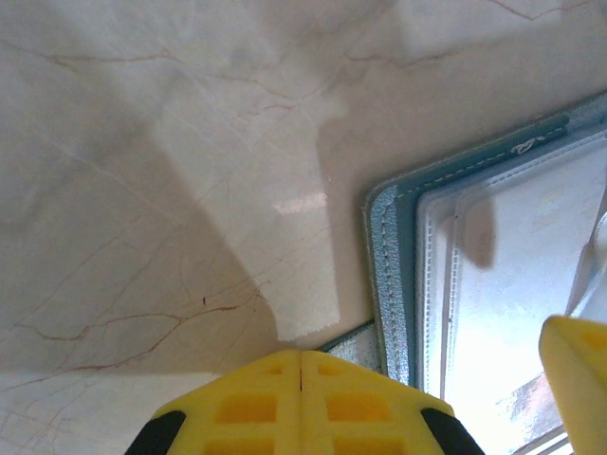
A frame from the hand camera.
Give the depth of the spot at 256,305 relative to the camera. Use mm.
83 millimeters

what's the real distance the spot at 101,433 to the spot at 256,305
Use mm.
45 millimeters

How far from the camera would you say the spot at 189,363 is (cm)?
8.3 centimeters

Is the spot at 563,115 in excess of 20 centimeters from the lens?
no

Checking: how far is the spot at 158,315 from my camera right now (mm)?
75 millimeters

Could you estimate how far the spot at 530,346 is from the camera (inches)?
5.4 inches

